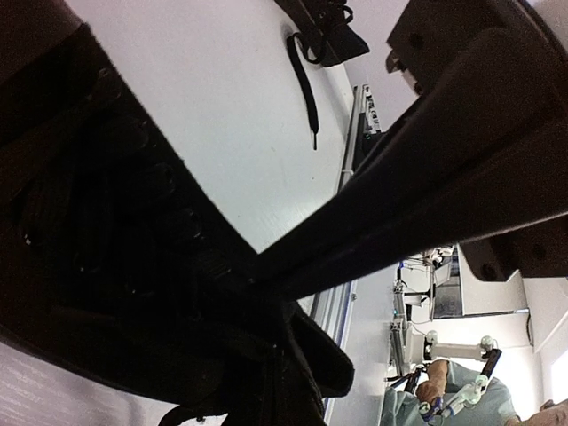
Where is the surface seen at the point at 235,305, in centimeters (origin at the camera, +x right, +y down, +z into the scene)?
(-1.2, 2.9, 8.6)

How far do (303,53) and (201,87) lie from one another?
223 millimetres

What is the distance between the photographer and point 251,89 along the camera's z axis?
8.98 inches

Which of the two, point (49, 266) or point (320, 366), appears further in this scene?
point (320, 366)

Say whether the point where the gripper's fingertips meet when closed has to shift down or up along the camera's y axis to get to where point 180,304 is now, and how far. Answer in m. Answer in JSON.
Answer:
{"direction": "up", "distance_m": 0.024}

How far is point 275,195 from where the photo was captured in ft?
0.813

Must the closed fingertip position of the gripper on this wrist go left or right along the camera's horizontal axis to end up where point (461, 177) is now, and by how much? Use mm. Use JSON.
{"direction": "right", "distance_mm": 34}

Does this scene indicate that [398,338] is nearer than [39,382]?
No

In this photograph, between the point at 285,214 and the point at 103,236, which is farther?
the point at 285,214

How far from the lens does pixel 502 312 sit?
3624 millimetres

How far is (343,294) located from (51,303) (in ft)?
1.100

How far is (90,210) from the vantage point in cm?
6.5

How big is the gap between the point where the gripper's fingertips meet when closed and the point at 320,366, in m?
0.060

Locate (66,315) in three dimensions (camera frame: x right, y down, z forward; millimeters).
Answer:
(-56, 29, 64)

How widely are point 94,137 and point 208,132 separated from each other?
4.57 inches

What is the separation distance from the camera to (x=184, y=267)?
3.08 inches

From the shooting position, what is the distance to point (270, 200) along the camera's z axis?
239 millimetres

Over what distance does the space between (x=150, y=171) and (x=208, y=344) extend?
0.185 feet

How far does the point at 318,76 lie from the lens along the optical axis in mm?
389

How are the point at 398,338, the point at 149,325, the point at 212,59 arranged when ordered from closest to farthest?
the point at 149,325
the point at 212,59
the point at 398,338

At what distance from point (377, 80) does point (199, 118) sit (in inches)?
21.96

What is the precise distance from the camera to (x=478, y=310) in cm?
387.2

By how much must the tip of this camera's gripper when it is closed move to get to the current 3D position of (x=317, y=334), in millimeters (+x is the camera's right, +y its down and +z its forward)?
(19, 9, 43)

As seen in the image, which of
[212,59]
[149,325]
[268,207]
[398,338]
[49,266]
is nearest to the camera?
[49,266]

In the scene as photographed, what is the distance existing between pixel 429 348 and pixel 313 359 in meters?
0.976

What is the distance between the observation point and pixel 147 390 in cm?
8.5

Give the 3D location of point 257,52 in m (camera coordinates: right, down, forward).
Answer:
(-0.017, -0.137, 0.244)
